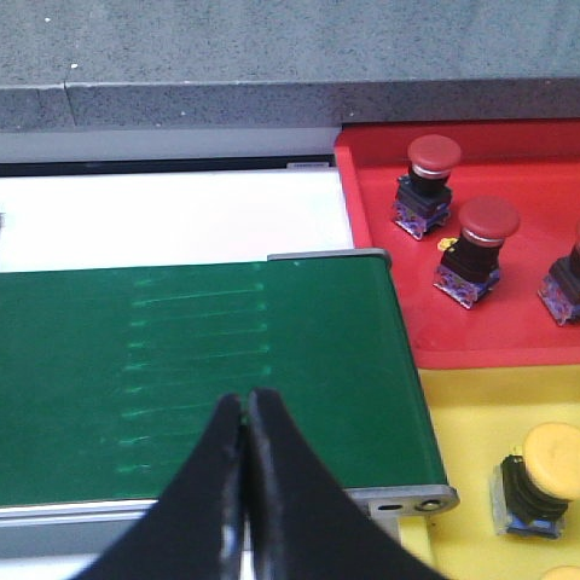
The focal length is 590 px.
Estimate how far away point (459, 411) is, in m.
0.38
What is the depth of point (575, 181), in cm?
51.5
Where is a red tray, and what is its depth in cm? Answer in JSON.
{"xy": [560, 169], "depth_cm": 52.7}
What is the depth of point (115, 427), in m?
0.30
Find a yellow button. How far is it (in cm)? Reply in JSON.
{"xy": [566, 464], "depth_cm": 28.0}
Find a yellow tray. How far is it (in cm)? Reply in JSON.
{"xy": [485, 410], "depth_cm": 38.0}
